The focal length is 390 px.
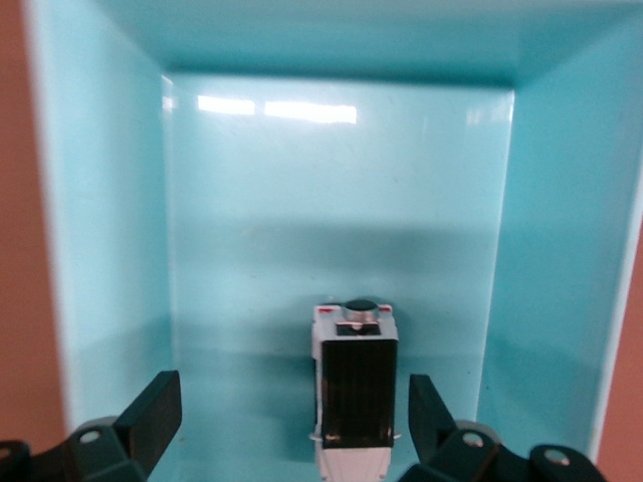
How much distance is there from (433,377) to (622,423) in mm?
151

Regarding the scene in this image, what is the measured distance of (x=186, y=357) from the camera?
27.0 cm

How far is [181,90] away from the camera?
23.8 centimetres

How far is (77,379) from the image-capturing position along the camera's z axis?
16.9 cm

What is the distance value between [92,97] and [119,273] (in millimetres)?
85

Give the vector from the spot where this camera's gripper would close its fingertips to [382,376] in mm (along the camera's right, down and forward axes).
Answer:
(44, 16, 56)

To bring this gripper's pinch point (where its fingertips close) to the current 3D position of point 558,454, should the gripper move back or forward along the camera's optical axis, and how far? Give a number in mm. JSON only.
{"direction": "back", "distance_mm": 68}

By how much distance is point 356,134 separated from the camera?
246 millimetres

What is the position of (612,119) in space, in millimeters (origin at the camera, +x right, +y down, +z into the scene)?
(127, -54, 170)

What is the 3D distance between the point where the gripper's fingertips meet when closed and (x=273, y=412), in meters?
0.133

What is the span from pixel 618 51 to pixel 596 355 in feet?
0.445

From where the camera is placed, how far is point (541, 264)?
21.7 centimetres

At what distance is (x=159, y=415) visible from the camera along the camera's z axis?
0.131 m

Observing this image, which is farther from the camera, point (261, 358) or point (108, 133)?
point (261, 358)

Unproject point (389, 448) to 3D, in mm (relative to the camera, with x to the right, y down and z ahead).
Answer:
(39, 123, 231)

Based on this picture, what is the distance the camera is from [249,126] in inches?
9.58

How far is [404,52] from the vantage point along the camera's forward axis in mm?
208

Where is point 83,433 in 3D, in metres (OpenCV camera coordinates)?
(-0.068, 0.054, 0.108)

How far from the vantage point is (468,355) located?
27.6cm

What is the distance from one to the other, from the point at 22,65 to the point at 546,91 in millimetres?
307

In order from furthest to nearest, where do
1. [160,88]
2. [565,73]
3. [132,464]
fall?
[160,88] > [565,73] > [132,464]

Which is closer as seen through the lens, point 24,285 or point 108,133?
point 108,133

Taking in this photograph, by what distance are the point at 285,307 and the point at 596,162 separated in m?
0.193

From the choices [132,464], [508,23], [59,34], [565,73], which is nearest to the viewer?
[132,464]

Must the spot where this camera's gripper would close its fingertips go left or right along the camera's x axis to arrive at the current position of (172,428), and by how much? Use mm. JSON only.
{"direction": "left", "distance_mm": 45}

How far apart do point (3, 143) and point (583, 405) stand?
1.179 ft
